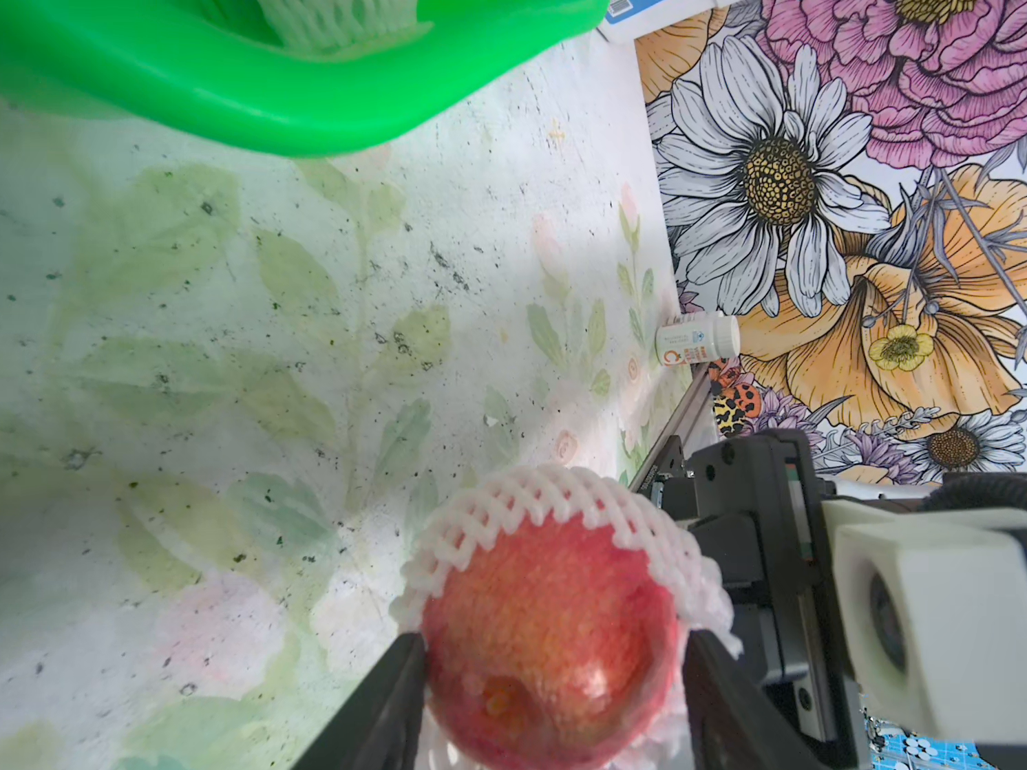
**With x increasing rightward, is the step dx from the image centre to the small white bottle at (701, 336) positive? Answer in JSON.**
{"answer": "yes"}

**Using a depth slice that isolates whichever of the smooth red apple and the small white bottle at (701, 336) is nearer, would the slice exclude the small white bottle at (701, 336)? Answer in JSON.**
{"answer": "yes"}

